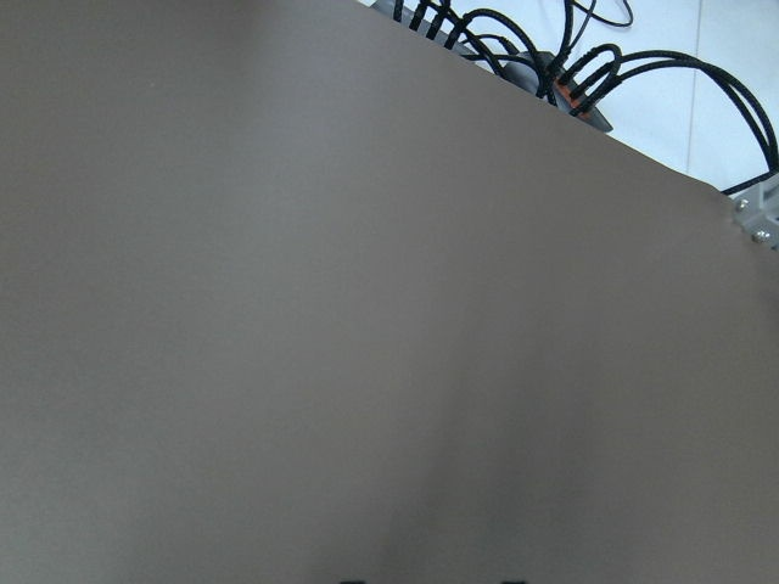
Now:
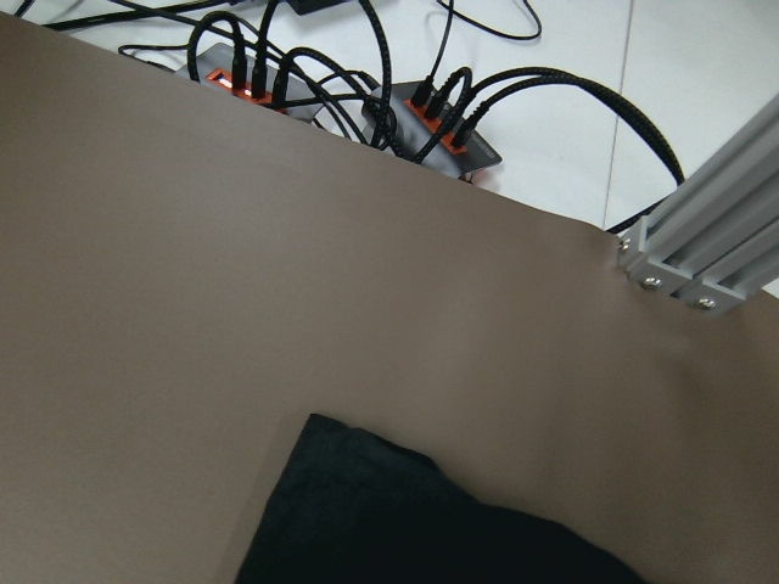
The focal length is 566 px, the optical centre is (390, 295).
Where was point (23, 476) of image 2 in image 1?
[322, 336]
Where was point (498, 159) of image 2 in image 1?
[610, 128]
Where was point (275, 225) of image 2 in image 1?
[480, 159]
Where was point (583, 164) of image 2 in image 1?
[669, 141]
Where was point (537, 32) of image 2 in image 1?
[629, 21]
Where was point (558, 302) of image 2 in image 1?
[689, 245]
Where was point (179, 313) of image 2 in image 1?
[418, 222]
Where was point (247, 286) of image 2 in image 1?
[465, 206]
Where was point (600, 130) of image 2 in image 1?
[679, 112]
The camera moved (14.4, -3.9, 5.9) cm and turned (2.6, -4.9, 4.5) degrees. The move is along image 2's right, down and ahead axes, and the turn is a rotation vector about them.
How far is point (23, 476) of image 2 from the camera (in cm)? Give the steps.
In image 1: (322, 336)
Lens distortion: small
Corrected for the turn = (322, 336) rotated by (-2.6, 4.9, -4.5) degrees = (375, 365)
Parallax in x = 375 - 23 = 352 px
Pixels from centre = 375 - 390 = -15 px
Depth = (focal length * move right - pixels from centre * move ahead) / parallax = (566 * 14.4 - (-15) * 5.9) / 352 = (8150.4 - (-88.5)) / 352 = 8238.9 / 352 = 23.4 cm
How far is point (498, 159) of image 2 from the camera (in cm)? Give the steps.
In image 1: (610, 128)
Lens distortion: small
Corrected for the turn = (610, 128) rotated by (-2.6, 4.9, -4.5) degrees = (651, 131)
Parallax in x = 651 - 498 = 153 px
Pixels from centre = 651 - 390 = 261 px
Depth = (focal length * move right - pixels from centre * move ahead) / parallax = (566 * 14.4 - 261 * 5.9) / 153 = (8150.4 - 1539.9) / 153 = 6610.5 / 153 = 43.2 cm
